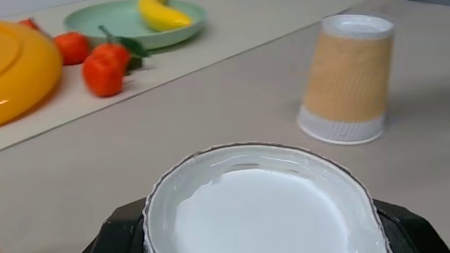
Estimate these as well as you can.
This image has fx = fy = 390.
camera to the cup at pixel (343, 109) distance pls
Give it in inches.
11.5

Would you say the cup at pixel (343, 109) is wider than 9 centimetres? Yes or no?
no

